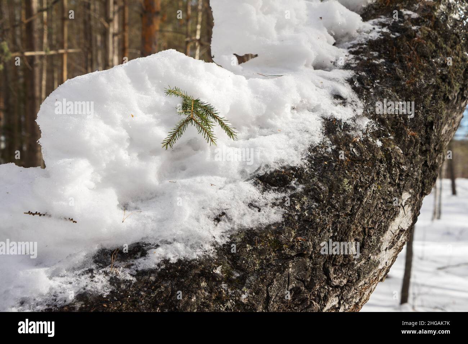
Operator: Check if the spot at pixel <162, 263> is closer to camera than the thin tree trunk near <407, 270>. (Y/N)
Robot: Y
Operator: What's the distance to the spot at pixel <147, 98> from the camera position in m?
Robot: 1.17
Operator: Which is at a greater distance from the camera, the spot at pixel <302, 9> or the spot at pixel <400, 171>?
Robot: spot at pixel <302, 9>
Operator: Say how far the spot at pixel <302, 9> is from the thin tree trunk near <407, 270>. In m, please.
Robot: 3.51
